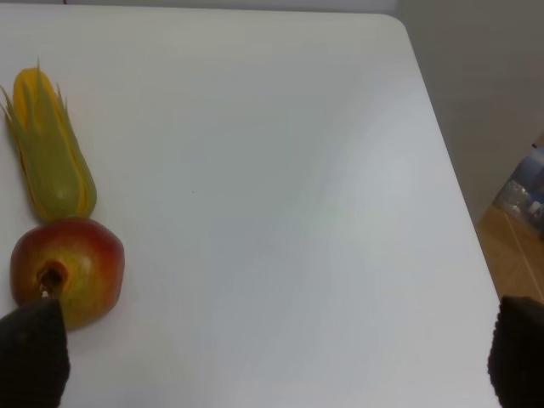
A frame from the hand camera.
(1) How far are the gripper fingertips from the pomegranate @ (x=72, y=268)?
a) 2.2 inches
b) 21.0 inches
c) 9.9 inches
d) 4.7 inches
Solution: c) 9.9 inches
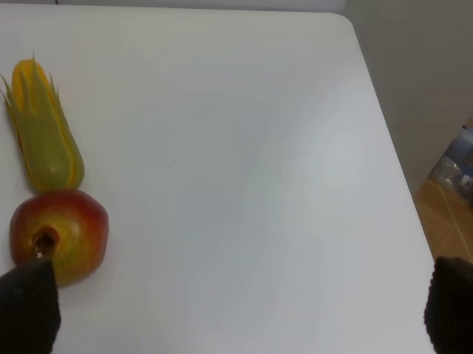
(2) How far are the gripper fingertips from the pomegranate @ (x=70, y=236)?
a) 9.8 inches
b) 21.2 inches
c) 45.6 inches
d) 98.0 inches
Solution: a) 9.8 inches
